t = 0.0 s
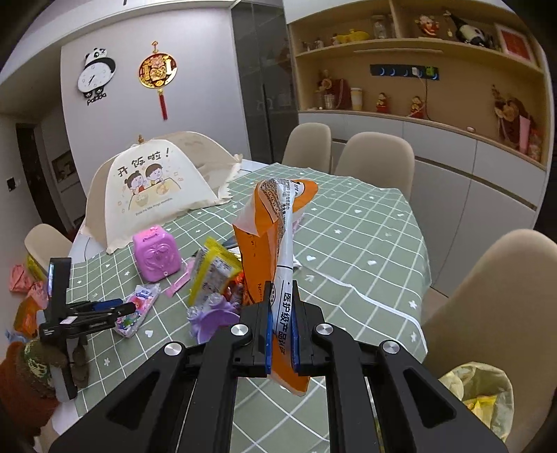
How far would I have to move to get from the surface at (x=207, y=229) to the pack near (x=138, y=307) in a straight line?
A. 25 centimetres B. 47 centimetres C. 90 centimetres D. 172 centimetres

A

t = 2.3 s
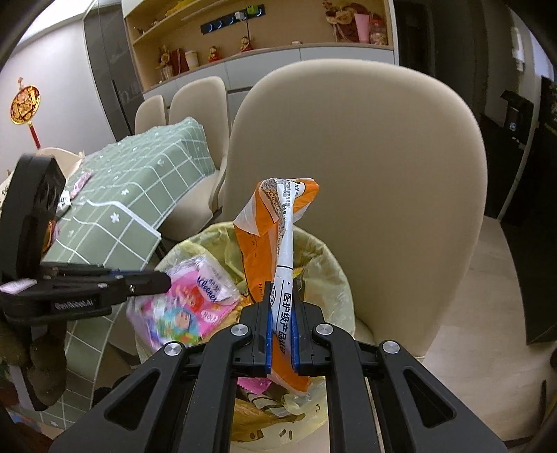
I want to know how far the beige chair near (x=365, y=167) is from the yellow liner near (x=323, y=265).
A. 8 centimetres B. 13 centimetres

B

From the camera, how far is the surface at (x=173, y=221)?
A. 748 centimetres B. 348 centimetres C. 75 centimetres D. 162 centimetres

C

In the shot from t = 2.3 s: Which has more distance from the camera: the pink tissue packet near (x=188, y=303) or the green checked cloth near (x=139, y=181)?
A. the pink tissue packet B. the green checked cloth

B

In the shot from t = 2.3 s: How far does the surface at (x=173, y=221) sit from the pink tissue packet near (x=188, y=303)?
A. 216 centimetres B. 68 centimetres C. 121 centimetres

B

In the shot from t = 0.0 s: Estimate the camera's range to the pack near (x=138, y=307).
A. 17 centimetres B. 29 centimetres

B

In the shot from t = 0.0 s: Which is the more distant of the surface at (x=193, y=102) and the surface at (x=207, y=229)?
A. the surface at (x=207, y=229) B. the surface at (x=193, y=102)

B

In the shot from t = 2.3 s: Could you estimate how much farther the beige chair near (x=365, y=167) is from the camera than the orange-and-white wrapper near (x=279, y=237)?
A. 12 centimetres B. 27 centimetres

A

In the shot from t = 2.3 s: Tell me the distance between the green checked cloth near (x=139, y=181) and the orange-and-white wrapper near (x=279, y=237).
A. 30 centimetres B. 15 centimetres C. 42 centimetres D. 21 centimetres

A

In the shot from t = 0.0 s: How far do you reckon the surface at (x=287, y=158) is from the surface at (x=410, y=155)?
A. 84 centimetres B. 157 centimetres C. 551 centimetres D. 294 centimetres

A

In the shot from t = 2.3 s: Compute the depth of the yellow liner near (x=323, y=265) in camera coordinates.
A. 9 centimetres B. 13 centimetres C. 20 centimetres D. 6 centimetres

C

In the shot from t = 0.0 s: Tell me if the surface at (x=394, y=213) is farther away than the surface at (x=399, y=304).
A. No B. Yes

B

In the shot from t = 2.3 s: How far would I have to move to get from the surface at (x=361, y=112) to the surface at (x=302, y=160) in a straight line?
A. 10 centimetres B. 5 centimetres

A

